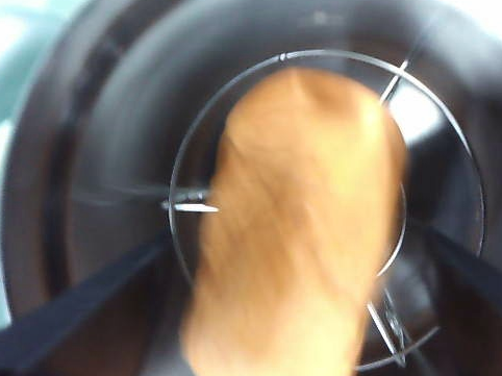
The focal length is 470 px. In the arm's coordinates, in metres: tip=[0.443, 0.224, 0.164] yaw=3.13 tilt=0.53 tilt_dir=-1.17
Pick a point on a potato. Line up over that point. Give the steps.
Potato: pixel (299, 227)
Spot straight below the gripper: (300, 245)
Error right in the image ~ 0.002 m
Error up in the image ~ 0.006 m
Image right, in the arm's axes = (cos(yaw), sin(yaw)) = (cos(3.13), sin(3.13)) = (-1.000, 0.012)
Image up, in the arm's axes = (-sin(yaw), cos(yaw)) = (-0.012, -1.000)
Move = error right * image right + error up * image up = 0.002 * (-1.000, 0.012) + 0.006 * (-0.012, -1.000) = (-0.002, -0.006) m
New position = tip + move = (0.443, 0.224) + (-0.002, -0.006) = (0.441, 0.218) m
Distance to move = sqrt((-0.002)**2 + (-0.006)**2) = 0.006 m
Lined up before the move (within 0.02 m)? 0.006 < 0.02, so yes
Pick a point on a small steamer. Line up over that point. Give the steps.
Small steamer: pixel (49, 198)
Spot straight below the gripper: (300, 245)
Error right in the image ~ -0.063 m
Error up in the image ~ 0.012 m
Image right, in the arm's axes = (cos(yaw), sin(yaw)) = (cos(3.13), sin(3.13)) = (-1.000, 0.012)
Image up, in the arm's axes = (-sin(yaw), cos(yaw)) = (-0.012, -1.000)
Move = error right * image right + error up * image up = -0.063 * (-1.000, 0.012) + 0.012 * (-0.012, -1.000) = (0.063, -0.013) m
New position = tip + move = (0.443, 0.224) + (0.063, -0.013) = (0.506, 0.211) m
Distance to move = sqrt(0.063**2 + (-0.013)**2) = 0.064 m
Lined up before the move (within 0.02 m)? 0.064 >= 0.02, so no
